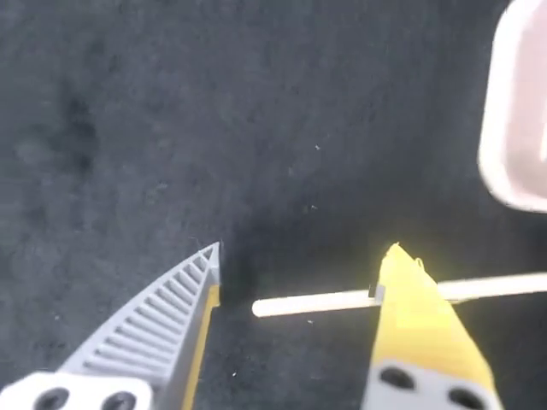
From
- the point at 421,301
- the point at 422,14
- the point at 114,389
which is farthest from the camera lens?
the point at 422,14

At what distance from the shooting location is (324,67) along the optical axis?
13.0 centimetres

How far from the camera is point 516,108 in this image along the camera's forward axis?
0.126 meters

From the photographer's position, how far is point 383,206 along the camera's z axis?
13.3cm

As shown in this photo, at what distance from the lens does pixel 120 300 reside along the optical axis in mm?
136

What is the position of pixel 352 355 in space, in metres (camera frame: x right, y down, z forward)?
(0.032, 0.056, 0.138)

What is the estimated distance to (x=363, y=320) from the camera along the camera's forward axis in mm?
137

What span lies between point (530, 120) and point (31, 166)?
0.167 metres

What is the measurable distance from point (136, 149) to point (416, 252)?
4.03 inches

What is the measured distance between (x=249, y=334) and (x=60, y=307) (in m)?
0.067

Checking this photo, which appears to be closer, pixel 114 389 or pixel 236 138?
pixel 114 389

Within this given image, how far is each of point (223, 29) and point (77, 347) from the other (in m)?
0.121

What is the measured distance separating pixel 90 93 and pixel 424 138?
0.114m

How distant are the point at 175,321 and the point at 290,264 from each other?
5.1cm

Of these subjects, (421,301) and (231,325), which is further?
(231,325)

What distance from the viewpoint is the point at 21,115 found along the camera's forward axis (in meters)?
0.132

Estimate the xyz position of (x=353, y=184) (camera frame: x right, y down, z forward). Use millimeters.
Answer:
(31, -5, 133)

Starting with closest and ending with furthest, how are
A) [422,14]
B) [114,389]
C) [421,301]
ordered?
[114,389]
[421,301]
[422,14]

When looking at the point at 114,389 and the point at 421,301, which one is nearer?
the point at 114,389

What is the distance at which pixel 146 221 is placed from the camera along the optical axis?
13.4 centimetres

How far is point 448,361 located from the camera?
0.082m

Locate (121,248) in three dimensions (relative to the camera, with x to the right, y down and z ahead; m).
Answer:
(-0.049, 0.017, 0.135)

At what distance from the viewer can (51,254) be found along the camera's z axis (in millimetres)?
135
